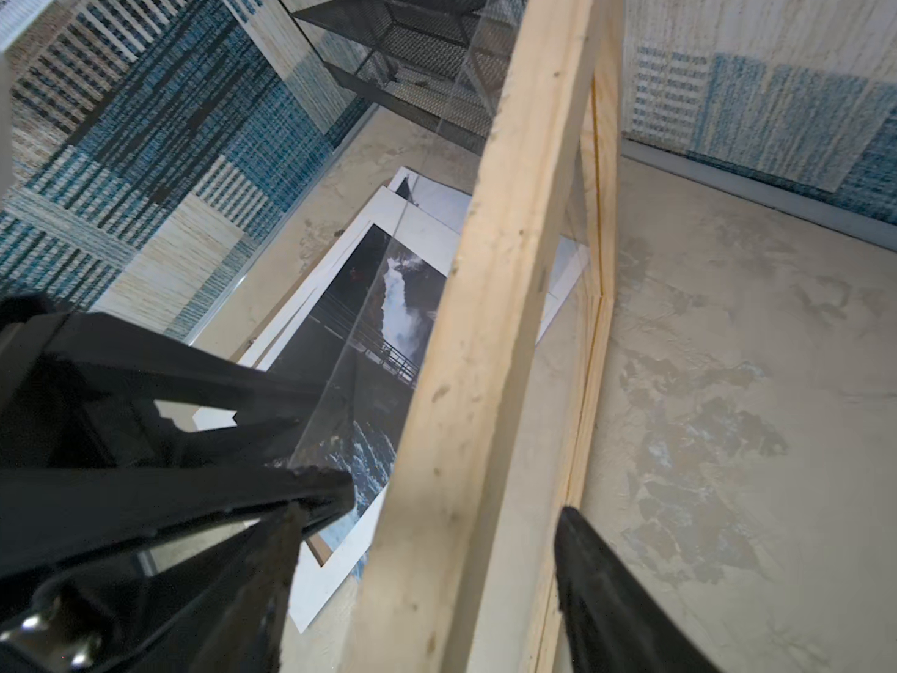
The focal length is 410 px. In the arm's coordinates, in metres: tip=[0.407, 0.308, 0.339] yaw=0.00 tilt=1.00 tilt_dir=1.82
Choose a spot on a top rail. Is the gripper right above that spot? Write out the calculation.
Top rail: at (500, 258)
Spot straight below the gripper: (421, 537)
Error right in the picture ≈ 0.027 m
Error up in the picture ≈ 0.054 m
Picture right, in the arm's axes = (cos(yaw), sin(yaw)) = (cos(0.00), sin(0.00)) = (1.000, 0.000)
Picture up, in the arm's axes = (-sin(yaw), cos(yaw)) = (0.000, 1.000)
Move = error right × picture right + error up × picture up = 0.027 × (1.000, 0.000) + 0.054 × (0.000, 1.000) = (0.027, 0.054) m
New position = tip + move = (0.407, 0.308) + (0.027, 0.054) = (0.434, 0.362) m
Distance to move = √(0.027² + 0.054²) = 0.060 m
Lined up (within 0.02 m)? 0.060 ≥ 0.02, so no
